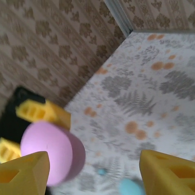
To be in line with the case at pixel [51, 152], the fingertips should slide 0.03m to the left.
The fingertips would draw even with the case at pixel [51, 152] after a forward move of 0.02m.
